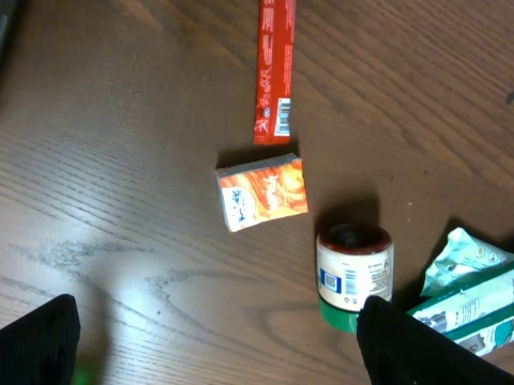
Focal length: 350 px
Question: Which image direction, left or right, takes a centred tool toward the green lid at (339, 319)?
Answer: Right.

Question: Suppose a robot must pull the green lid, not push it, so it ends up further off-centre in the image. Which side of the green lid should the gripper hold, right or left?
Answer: Right.

